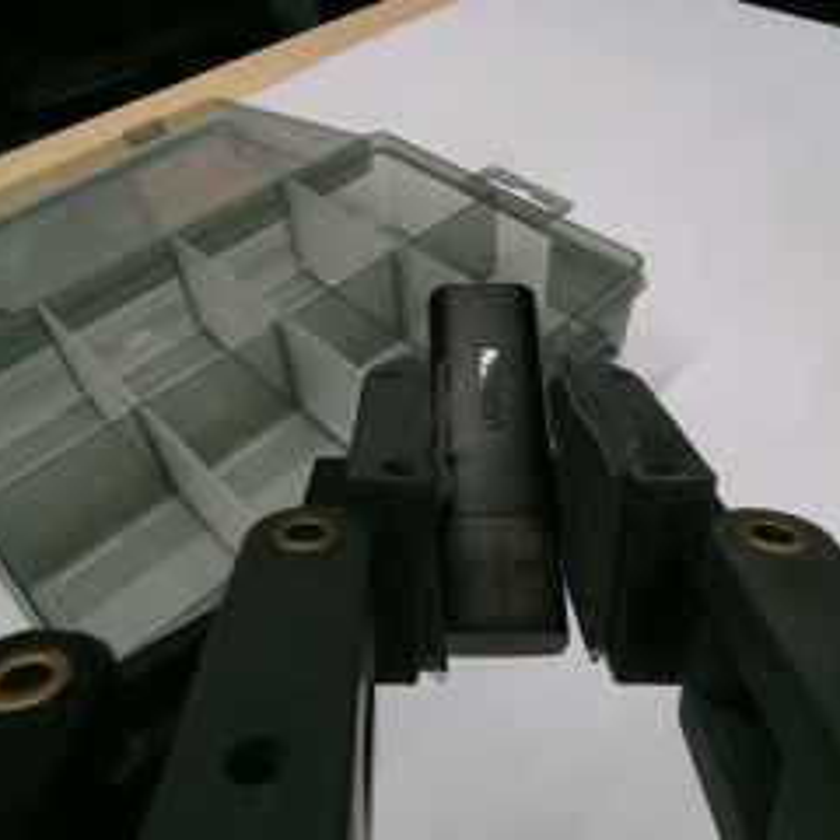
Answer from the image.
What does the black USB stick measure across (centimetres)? The estimated width of the black USB stick is 1.3 cm.
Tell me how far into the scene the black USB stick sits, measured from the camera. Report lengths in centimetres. The black USB stick sits 9.5 cm from the camera.
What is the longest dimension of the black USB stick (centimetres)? A ruler laid along the black USB stick would read about 5.2 cm.
